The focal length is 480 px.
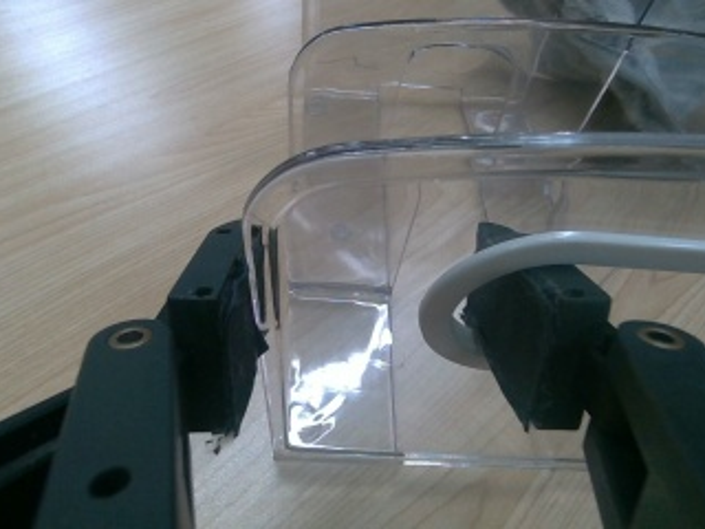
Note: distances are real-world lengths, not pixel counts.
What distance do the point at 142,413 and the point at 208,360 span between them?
0.064 ft

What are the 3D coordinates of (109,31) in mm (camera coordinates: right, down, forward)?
(-182, -174, 350)

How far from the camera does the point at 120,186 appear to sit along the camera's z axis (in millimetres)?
256

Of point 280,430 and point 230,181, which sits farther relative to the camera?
point 230,181

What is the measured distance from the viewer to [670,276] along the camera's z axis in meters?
0.245

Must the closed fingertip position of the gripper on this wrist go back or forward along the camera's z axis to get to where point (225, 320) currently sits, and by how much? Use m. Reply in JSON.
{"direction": "back", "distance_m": 0.029}

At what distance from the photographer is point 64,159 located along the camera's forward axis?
0.265 metres

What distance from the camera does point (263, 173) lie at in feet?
0.885

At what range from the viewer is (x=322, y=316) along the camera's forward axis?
21.0 cm

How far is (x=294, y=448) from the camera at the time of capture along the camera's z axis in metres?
0.180

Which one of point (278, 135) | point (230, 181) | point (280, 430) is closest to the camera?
point (280, 430)

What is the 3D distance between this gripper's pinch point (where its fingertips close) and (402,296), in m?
0.114

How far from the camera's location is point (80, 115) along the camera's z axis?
29.0 centimetres

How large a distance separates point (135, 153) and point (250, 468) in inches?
7.55

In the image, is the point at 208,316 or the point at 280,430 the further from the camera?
the point at 280,430

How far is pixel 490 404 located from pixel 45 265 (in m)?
0.212

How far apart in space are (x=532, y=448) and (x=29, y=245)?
0.245 meters

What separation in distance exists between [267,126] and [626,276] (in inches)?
8.55

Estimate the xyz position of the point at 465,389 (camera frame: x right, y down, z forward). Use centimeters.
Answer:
(4.7, 5.2, 20.0)

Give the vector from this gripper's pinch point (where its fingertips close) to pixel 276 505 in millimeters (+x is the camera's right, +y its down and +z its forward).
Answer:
(-28, 90, 61)

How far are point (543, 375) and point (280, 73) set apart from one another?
304 millimetres

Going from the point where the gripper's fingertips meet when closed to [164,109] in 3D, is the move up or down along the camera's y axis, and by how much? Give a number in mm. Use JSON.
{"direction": "up", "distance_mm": 94}

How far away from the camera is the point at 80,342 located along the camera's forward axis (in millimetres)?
200

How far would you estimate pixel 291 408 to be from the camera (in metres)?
0.188

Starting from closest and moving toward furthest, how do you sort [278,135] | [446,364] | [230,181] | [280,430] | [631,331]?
[631,331] < [280,430] < [446,364] < [230,181] < [278,135]

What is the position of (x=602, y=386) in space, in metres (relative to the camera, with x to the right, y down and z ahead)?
(0.039, 0.019, 0.076)

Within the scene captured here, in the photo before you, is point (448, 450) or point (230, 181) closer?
point (448, 450)
